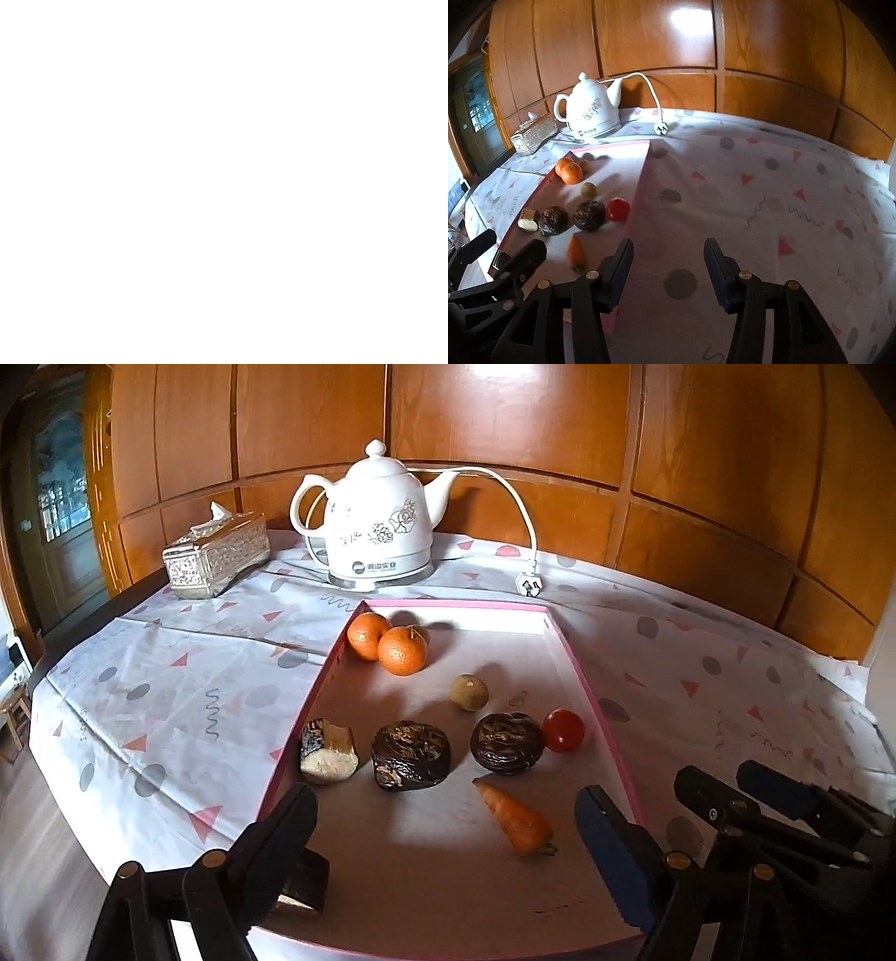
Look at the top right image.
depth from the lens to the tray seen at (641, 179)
0.226 meters

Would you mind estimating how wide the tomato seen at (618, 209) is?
0.029 meters

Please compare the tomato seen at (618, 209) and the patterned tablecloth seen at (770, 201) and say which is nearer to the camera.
the tomato

